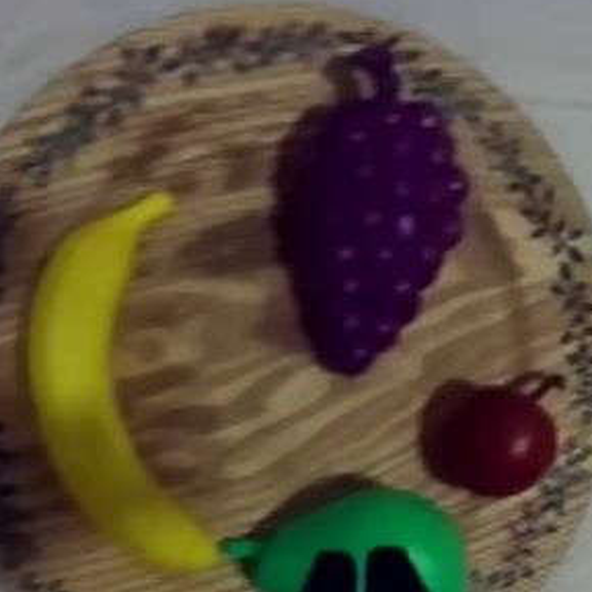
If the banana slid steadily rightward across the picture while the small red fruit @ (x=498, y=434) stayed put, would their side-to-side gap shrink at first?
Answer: Yes
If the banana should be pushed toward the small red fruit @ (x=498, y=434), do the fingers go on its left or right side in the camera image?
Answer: Left
